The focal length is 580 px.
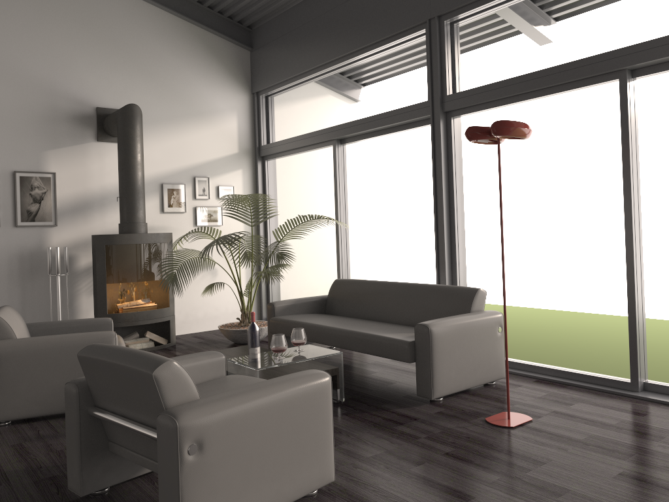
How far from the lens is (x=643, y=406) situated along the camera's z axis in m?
3.68

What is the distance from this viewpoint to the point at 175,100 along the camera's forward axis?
7.08 metres

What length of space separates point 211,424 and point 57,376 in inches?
86.1

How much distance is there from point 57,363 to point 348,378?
2141 mm

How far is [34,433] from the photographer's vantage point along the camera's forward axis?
3.58 metres

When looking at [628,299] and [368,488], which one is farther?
[628,299]

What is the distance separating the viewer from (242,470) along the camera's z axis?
2249 millimetres

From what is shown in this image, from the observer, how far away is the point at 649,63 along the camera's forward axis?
12.6 feet

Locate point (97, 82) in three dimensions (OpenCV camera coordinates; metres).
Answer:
(-2.67, -1.64, 6.52)

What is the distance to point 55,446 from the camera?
334 centimetres

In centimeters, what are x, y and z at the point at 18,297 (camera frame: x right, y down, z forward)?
(-326, 71, 598)

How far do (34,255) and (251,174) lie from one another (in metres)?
2.81

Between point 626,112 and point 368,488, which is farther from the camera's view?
point 626,112

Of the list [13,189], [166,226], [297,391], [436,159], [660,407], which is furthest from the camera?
[166,226]

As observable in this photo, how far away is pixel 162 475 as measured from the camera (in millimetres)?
2107

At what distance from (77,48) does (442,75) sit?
13.3 ft

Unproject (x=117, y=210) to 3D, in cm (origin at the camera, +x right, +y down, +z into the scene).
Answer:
(-248, -21, 662)

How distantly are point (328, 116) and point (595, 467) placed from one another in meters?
6.54

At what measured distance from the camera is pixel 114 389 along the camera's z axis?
244 centimetres

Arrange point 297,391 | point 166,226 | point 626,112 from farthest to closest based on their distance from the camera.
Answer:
1. point 166,226
2. point 626,112
3. point 297,391

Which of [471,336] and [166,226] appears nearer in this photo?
[471,336]

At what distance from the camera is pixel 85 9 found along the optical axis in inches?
254

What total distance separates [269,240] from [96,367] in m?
5.21
